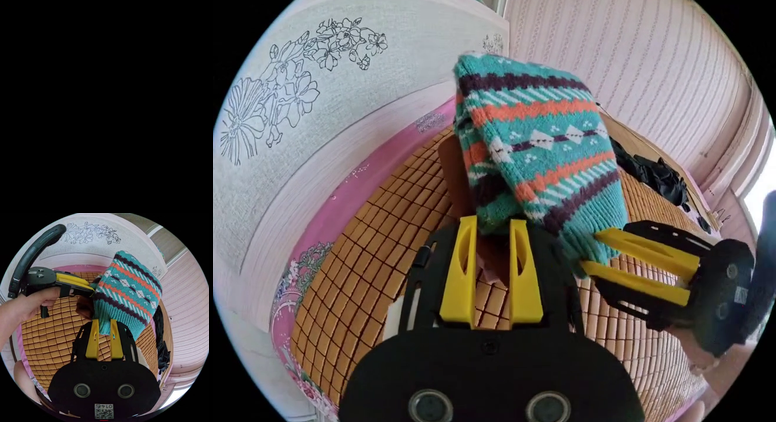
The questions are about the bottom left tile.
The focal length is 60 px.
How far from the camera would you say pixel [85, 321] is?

242 mm

